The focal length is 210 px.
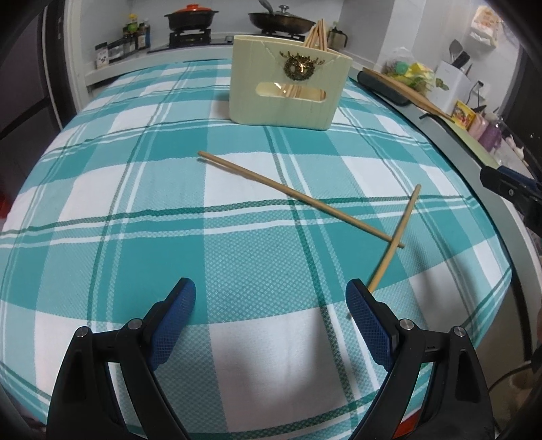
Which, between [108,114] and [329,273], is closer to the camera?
[329,273]

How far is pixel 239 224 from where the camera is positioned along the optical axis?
0.169 m

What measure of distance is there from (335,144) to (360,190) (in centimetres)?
9.2

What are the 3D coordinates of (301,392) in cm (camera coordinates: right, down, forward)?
(2.0, 10.4, 9.8)

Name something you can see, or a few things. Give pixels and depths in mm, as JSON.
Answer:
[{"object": "cream utensil box", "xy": [287, 91], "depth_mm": 234}]

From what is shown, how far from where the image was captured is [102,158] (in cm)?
19.8

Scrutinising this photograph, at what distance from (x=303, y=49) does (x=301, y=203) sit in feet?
0.622

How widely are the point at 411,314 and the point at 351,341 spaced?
0.213 ft

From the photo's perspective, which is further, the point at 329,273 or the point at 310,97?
the point at 310,97

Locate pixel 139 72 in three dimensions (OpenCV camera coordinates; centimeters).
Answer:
(-43.1, -50.3, 45.7)

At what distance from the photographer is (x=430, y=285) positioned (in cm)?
15.4

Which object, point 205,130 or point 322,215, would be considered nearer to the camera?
point 322,215

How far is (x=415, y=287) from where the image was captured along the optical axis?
0.152m

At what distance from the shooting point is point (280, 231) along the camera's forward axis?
16.9cm

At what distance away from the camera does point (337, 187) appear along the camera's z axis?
0.214m

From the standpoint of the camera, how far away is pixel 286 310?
0.131m

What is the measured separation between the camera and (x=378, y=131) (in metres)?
0.335

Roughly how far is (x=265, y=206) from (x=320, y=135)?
165 mm
